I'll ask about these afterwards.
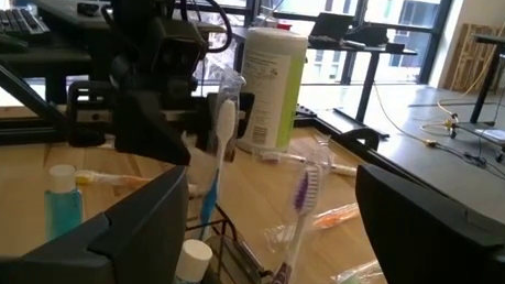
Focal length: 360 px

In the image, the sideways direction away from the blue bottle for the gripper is right.
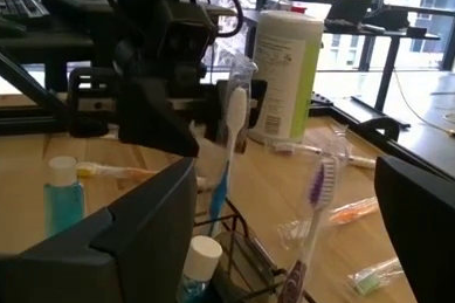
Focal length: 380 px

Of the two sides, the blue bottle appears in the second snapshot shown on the left.
